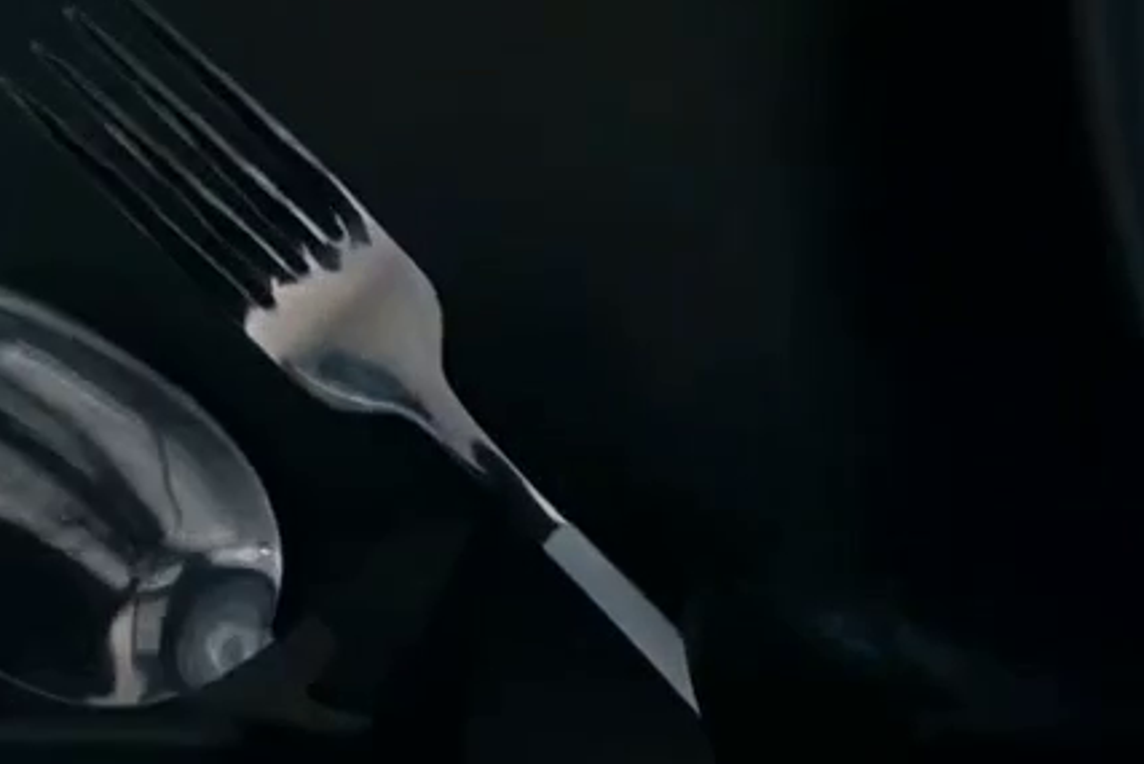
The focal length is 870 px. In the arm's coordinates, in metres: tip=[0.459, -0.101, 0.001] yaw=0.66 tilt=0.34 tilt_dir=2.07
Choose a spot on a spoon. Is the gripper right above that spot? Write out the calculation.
Spoon: pixel (17, 510)
Spot straight below the gripper: (588, 550)
Error right in the picture ≈ -0.069 m
Error up in the picture ≈ 0.006 m
Picture right, in the arm's axes = (cos(yaw), sin(yaw)) = (cos(0.66), sin(0.66)) = (0.790, 0.613)
Picture up, in the arm's axes = (-sin(yaw), cos(yaw)) = (-0.613, 0.790)
Move = error right * picture right + error up * picture up = -0.069 * (0.790, 0.613) + 0.006 * (-0.613, 0.790) = (-0.058, -0.038) m
Goal = tip + move = (0.459, -0.101) + (-0.058, -0.038) = (0.401, -0.139) m
Length of the move = sqrt((-0.058)^2 + (-0.038)^2) = 0.069 m
Lined up (within 0.02 m)? 0.069 >= 0.02, so no
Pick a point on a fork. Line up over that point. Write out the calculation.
Fork: pixel (317, 312)
Spot straight below the gripper: (588, 550)
Error right in the picture ≈ -0.032 m
Error up in the picture ≈ 0.030 m
Picture right, in the arm's axes = (cos(yaw), sin(yaw)) = (cos(0.66), sin(0.66)) = (0.790, 0.613)
Picture up, in the arm's axes = (-sin(yaw), cos(yaw)) = (-0.613, 0.790)
Move = error right * picture right + error up * picture up = -0.032 * (0.790, 0.613) + 0.030 * (-0.613, 0.790) = (-0.044, 0.004) m
Goal = tip + move = (0.459, -0.101) + (-0.044, 0.004) = (0.415, -0.097) m
Length of the move = sqrt((-0.044)^2 + 0.004^2) = 0.044 m
Lined up before the move (within 0.02 m)? 0.044 >= 0.02, so no
